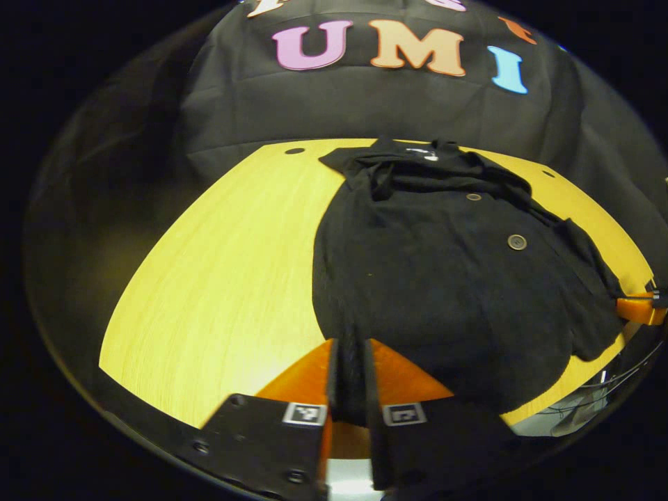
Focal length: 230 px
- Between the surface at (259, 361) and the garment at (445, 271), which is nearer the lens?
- The surface at (259, 361).
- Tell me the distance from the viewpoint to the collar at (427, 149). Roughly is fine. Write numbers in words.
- Forty-three centimetres.
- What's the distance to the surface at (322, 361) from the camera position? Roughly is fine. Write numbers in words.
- Ten centimetres.
